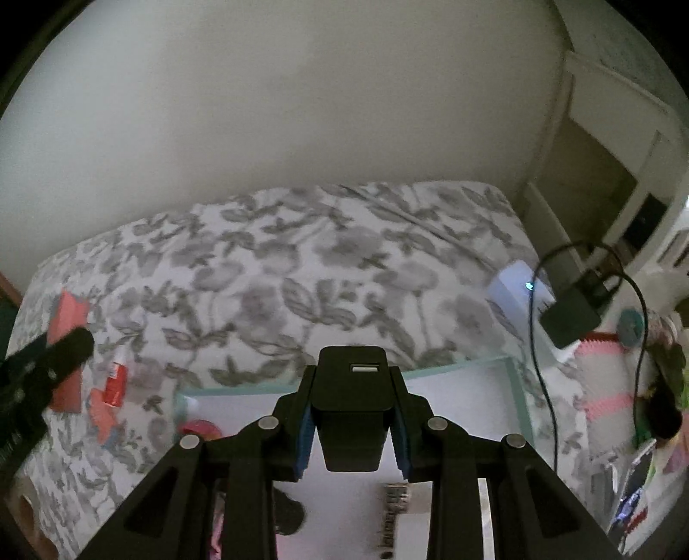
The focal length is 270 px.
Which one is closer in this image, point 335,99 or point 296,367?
point 296,367

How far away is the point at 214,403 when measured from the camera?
8.10 inches

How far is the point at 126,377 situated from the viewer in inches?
8.63

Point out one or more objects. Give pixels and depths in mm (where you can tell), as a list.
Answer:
- pink card [69, 315]
- black USB charger [351, 405]: 89 mm
- light [519, 293]: 221 mm
- floral bedsheet [302, 276]: 271 mm
- red roll [198, 429]: 165 mm
- red glue bottle [115, 377]

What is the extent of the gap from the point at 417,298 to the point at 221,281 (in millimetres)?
214

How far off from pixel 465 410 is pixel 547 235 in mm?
332

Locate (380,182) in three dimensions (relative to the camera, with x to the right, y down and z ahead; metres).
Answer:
(0.045, -0.174, 0.352)

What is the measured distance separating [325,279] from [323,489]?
0.196 meters

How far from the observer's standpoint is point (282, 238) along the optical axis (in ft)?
0.994

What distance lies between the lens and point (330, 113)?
0.301 metres

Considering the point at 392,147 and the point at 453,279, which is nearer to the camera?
the point at 453,279

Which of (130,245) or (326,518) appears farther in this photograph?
(130,245)

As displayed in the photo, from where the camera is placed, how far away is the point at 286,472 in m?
0.064

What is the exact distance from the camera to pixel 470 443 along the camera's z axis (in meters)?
0.065

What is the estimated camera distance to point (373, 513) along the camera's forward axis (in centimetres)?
15.8

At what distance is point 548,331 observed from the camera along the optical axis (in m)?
0.194

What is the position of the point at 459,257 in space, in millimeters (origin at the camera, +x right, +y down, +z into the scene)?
(124, -52, 278)
